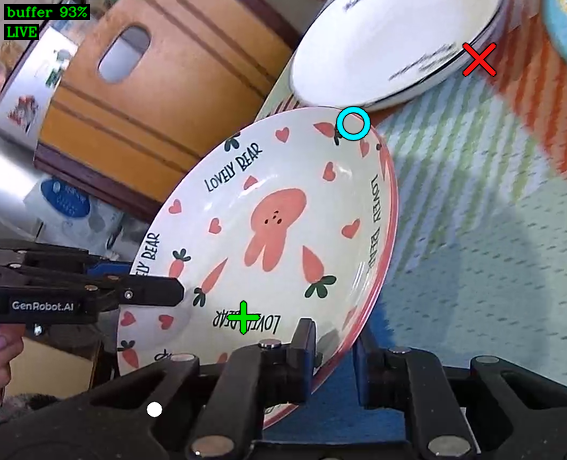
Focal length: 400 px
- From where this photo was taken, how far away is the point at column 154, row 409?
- 6.7 cm
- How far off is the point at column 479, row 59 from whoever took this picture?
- 23.6 cm
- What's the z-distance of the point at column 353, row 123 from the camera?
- 17.4 cm
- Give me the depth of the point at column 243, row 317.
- 19.6 cm
